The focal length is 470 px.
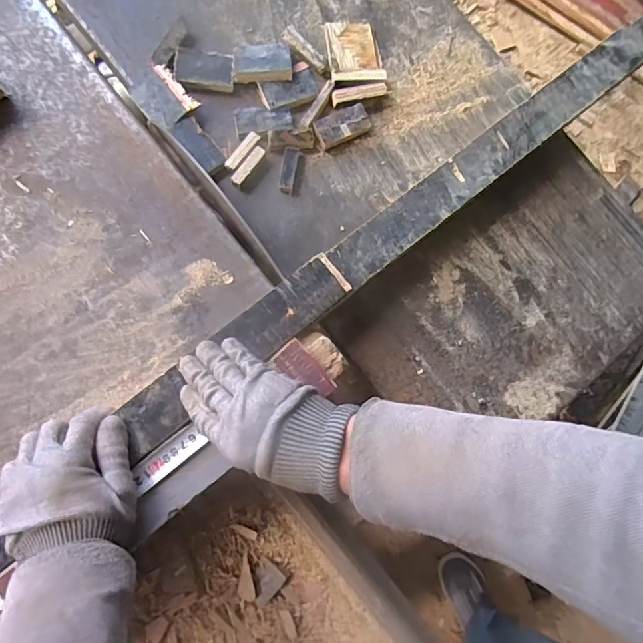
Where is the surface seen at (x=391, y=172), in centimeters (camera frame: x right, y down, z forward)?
(8.1, -17.4, 54.8)

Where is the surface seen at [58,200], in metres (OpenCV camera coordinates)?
(-0.280, -0.128, 0.501)

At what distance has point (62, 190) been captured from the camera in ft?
1.646

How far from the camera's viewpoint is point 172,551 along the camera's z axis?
0.533 metres

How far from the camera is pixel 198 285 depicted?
0.507m

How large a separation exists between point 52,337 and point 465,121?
1.725 ft

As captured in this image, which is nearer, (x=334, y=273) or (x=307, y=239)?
(x=334, y=273)

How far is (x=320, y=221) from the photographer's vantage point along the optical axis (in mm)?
532

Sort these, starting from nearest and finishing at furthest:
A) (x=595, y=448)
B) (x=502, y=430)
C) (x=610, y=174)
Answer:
(x=595, y=448) → (x=502, y=430) → (x=610, y=174)

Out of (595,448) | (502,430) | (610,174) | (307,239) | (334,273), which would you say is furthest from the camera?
(610,174)

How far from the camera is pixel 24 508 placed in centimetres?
38.1

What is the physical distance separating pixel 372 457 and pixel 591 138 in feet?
4.967

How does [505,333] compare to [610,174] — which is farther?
[610,174]

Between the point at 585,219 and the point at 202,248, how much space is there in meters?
0.455

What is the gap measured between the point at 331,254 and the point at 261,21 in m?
0.299

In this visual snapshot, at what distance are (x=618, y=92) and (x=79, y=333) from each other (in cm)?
166.1

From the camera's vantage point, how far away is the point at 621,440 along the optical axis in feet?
0.897

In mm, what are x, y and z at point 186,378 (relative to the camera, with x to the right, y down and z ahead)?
(-124, 52, 434)

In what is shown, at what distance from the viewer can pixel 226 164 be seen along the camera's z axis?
20.01 inches

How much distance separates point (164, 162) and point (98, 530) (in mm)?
369

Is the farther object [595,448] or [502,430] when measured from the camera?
[502,430]

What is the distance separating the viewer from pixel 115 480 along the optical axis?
398mm

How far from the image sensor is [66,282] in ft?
1.620
